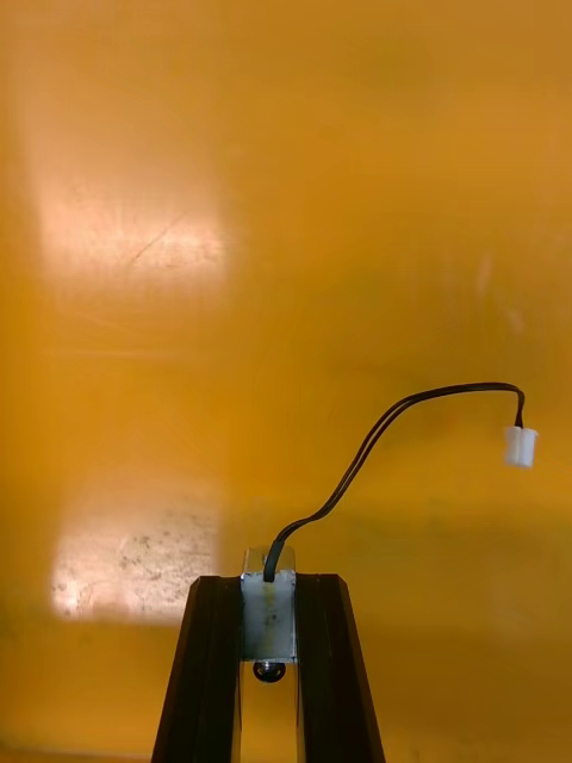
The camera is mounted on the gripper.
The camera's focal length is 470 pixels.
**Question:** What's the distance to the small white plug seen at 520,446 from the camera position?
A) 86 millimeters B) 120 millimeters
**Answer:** B)

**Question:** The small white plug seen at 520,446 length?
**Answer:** 10 millimeters.

